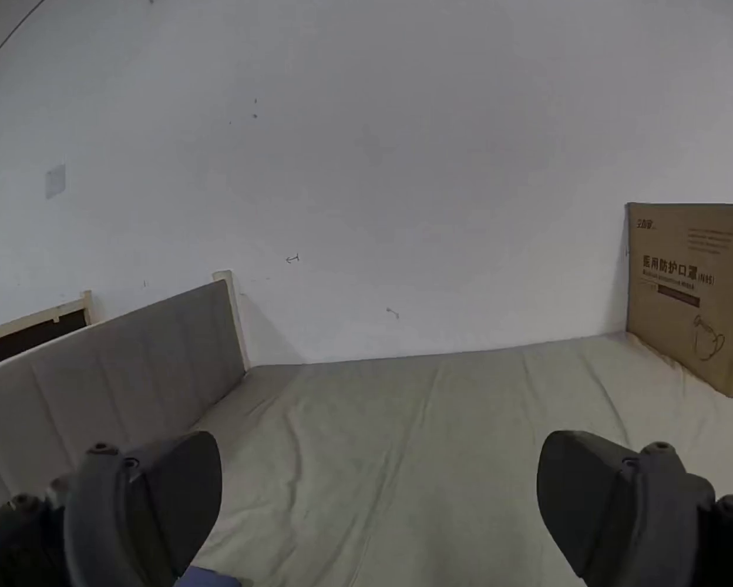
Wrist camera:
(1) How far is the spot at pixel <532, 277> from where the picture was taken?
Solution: Somewhere near 107.5cm.
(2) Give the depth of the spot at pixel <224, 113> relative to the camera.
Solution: Roughly 106.3cm.
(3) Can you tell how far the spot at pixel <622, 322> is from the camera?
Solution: Somewhere near 106.3cm.
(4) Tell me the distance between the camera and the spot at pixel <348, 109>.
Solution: The depth is 102.1cm.
